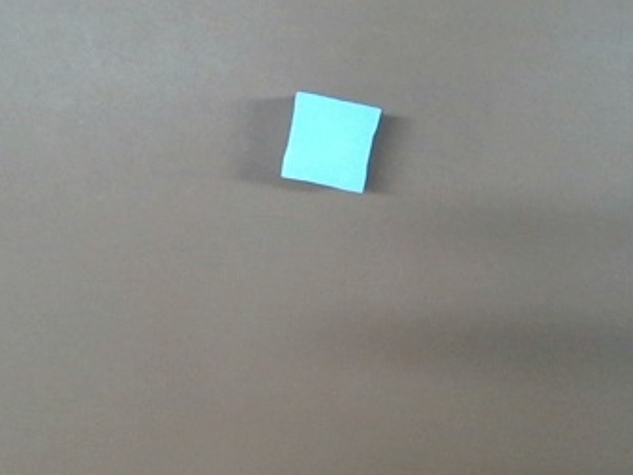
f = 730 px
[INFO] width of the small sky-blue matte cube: 58 mm
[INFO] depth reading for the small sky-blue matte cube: 509 mm
